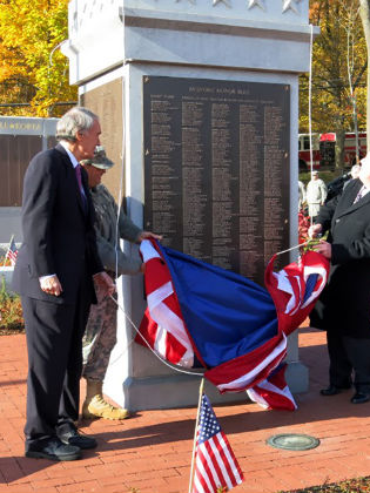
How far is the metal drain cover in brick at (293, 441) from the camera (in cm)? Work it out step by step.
Opposite edges: (266, 442), (320, 442)
True size ≈ 35.6 cm
Size in pixels = 320 − 266 = 54 px
Focal length ≈ 710 px
Distance from the camera = focal length × true size ÷ size in pixels = 710 × 35.6 ÷ 54 = 468.1 cm
